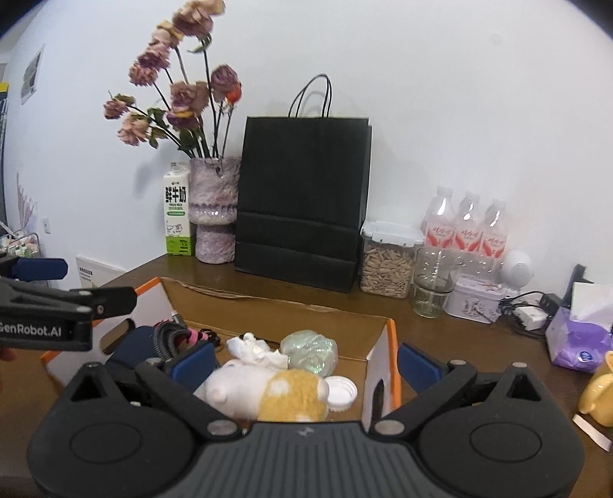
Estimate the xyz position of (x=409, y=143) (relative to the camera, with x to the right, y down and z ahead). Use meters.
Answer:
(0.214, -0.278, 0.524)

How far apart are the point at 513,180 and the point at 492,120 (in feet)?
0.449

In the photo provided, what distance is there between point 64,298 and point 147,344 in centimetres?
18.5

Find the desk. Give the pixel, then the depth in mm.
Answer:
(479, 345), 401 mm

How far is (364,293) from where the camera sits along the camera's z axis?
1.818 ft

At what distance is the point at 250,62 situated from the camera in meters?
0.543

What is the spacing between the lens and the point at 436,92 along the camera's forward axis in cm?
46.1

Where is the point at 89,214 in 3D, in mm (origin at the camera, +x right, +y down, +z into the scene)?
(-898, -257, 903)

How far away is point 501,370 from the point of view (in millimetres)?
338

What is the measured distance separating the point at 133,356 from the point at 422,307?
45.7cm

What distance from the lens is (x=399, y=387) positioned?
222mm

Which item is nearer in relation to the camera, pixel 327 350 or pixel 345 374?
pixel 327 350

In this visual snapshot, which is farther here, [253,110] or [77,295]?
[253,110]

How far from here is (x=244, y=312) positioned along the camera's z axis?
371 mm

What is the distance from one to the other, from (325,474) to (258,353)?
23.9 centimetres

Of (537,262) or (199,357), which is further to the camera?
(537,262)

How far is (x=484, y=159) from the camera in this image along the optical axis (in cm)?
48.0

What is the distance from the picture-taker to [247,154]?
0.528 metres
